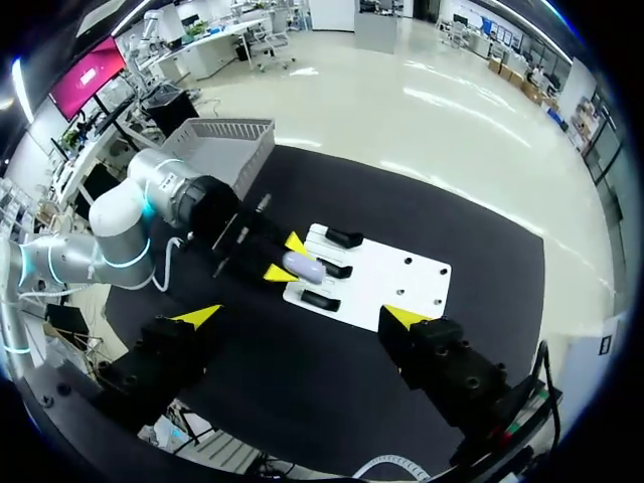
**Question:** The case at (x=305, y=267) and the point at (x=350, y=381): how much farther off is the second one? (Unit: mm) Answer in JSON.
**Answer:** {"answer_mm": 71}

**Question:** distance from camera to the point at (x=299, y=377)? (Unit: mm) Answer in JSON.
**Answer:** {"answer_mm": 306}

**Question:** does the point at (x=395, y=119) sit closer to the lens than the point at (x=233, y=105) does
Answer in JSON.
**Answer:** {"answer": true}

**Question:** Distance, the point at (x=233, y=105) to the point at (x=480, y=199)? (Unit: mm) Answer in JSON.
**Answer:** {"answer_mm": 2590}

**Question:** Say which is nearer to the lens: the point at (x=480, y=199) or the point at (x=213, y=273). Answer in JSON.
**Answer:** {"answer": "point at (x=213, y=273)"}

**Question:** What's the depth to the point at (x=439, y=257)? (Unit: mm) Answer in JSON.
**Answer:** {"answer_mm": 364}

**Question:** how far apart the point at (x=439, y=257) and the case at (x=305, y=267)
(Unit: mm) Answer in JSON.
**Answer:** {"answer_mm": 295}

